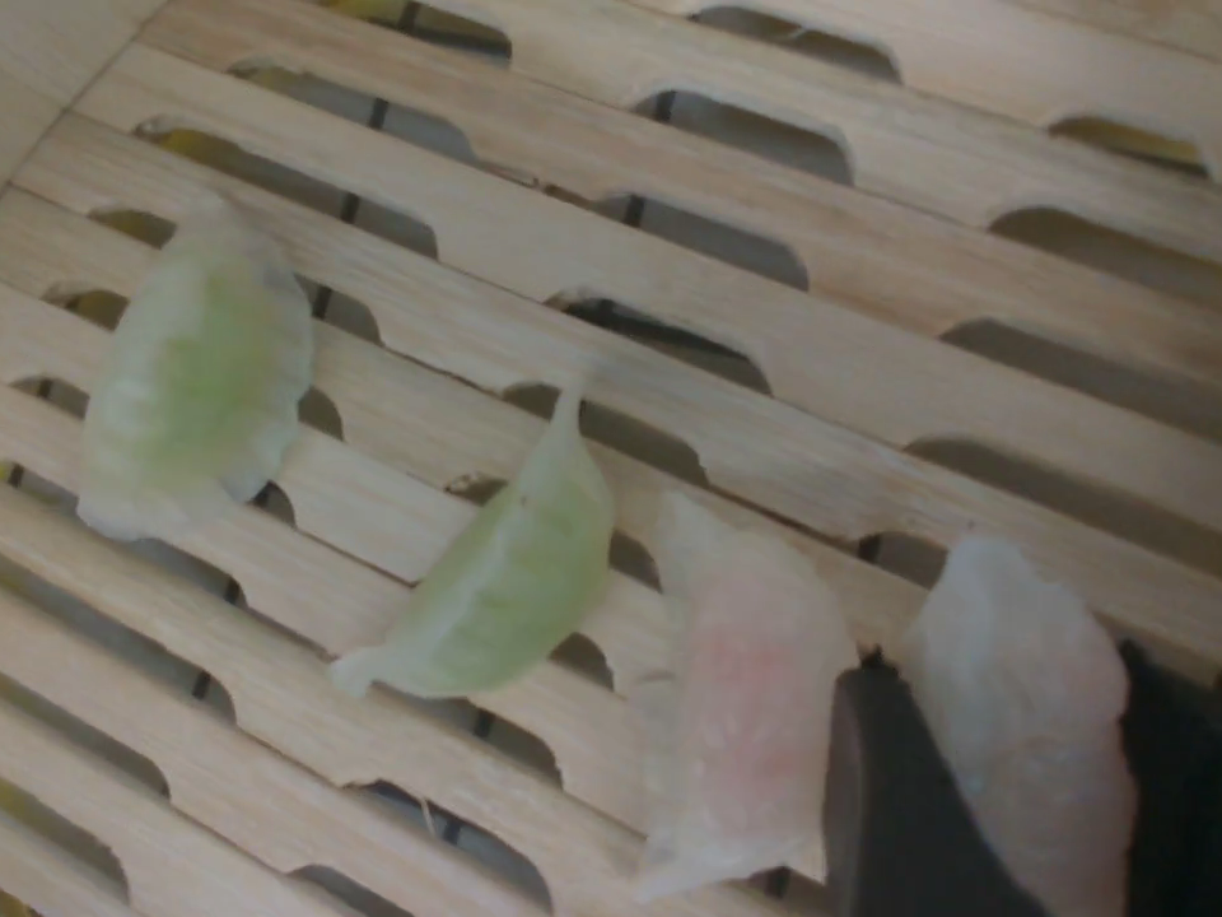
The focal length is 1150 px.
In camera coordinates, the pale yellow-green dumpling at (191, 428) has a depth of 156 mm.
Side to side, the width of the pale yellow-green dumpling at (191, 428) is about 25 mm.
Judging from the image, the pale yellow-green dumpling at (191, 428) is about 46 mm long.
